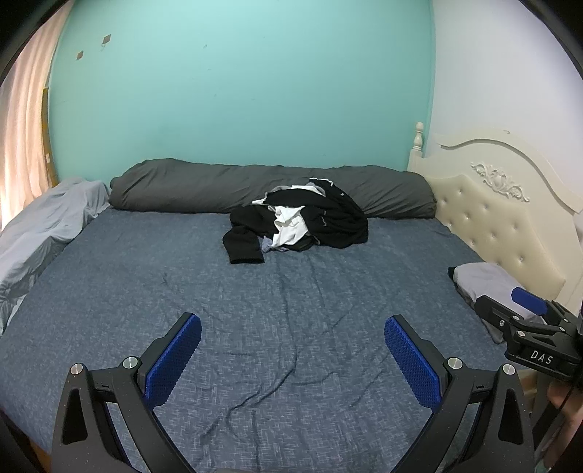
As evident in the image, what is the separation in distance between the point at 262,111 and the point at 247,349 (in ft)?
3.582

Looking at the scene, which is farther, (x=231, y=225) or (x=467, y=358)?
(x=231, y=225)

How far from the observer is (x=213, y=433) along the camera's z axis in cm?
28.3

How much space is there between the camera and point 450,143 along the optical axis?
34.23 inches

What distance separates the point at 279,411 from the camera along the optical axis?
35.0 centimetres

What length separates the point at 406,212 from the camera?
3.324 ft

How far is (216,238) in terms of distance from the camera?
2.589 feet

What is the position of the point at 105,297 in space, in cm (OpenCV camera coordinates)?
(-53.0, 13.9, 47.3)

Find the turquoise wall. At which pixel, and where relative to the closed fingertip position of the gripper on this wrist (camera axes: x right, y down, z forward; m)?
(237,91), offset (-0.274, -0.847, 0.801)

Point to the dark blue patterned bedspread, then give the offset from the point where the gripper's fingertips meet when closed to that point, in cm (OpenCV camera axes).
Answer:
(219,298), offset (-18.9, 9.7, 43.4)

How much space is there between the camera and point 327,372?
0.428 metres

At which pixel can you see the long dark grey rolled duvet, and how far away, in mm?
[204,187], 904 mm

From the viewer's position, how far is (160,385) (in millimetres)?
64

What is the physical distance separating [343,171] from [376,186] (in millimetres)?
203

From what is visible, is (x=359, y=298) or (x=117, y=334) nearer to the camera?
(x=117, y=334)

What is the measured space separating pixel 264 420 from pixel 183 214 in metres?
0.865

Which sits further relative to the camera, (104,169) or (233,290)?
(104,169)

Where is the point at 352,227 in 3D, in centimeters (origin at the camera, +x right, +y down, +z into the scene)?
(24.8, -8.7, 87.8)

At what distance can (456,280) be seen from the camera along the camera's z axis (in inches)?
25.00

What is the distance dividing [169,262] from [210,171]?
1.688 feet
